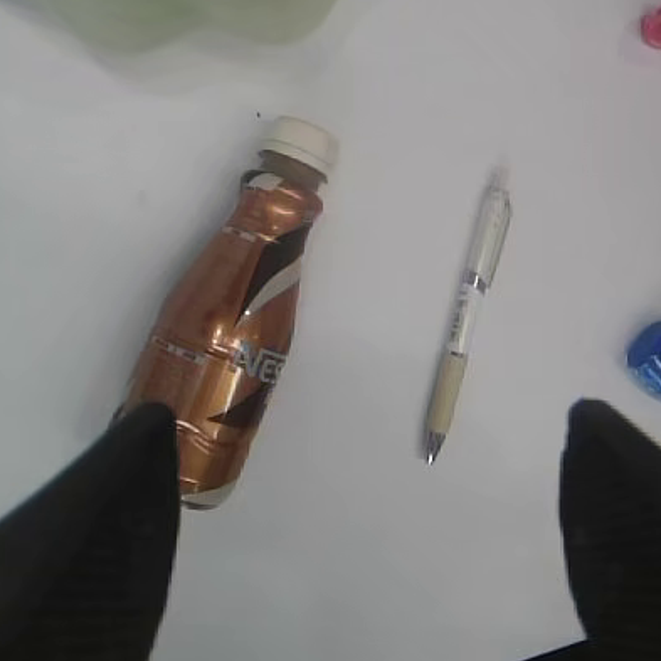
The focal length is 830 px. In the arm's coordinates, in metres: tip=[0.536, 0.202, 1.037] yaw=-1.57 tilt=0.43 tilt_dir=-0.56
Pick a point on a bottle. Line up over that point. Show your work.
Bottle: pixel (214, 355)
Going straight down, the gripper lands at: (234, 320)
Gap right in the image ≈ -0.007 m
Gap up in the image ≈ -0.014 m
Image right, in the arm's axes = (cos(yaw), sin(yaw)) = (cos(-1.57), sin(-1.57)) = (0.001, -1.000)
Image up, in the arm's axes = (-sin(yaw), cos(yaw)) = (1.000, 0.001)
Move = gap right · image right + gap up · image up = -0.007 · (0.001, -1.000) + (-0.014) · (1.000, 0.001) = (-0.014, 0.007) m
Target = tip + move = (0.536, 0.202) + (-0.014, 0.007) = (0.522, 0.209) m
Length of the move = √((-0.014)² + 0.007²) = 0.016 m
Lined up before moving (within 0.02 m)? 0.016 < 0.02, so yes
